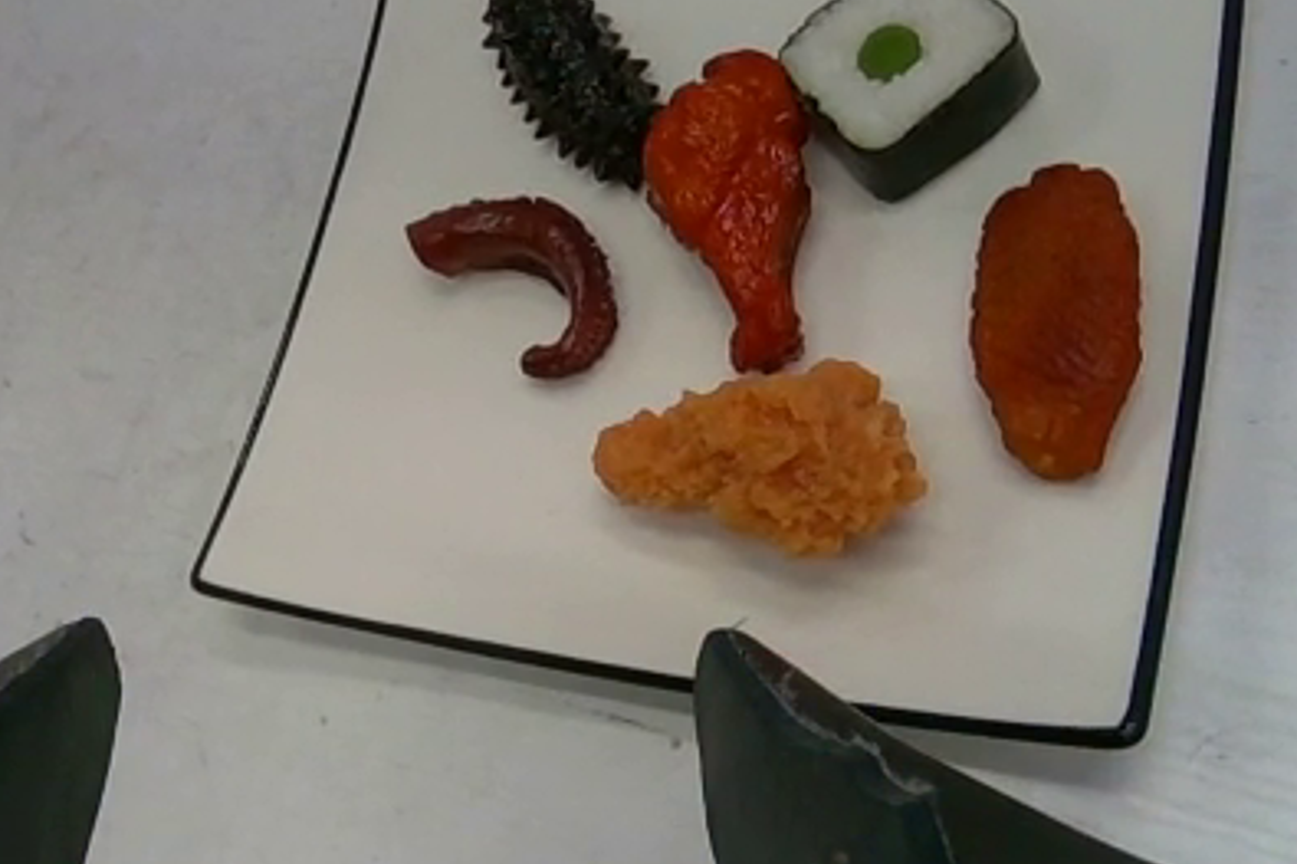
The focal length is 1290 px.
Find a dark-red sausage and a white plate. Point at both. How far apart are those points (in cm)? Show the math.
Dark-red sausage: pixel (533, 238), depth ≈ 31.6 cm
White plate: pixel (415, 494), depth ≈ 31.9 cm
Offset in the image plane ≈ 6.9 cm
Depth offset = 31.9 − 31.6 = 0.3 cm
Distance = √(offset in the image plane² + depth offset²) = √(6.9² + 0.3²) = 6.9 cm
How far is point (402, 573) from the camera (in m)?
0.311
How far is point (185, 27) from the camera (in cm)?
43.1
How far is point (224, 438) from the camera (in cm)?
36.5
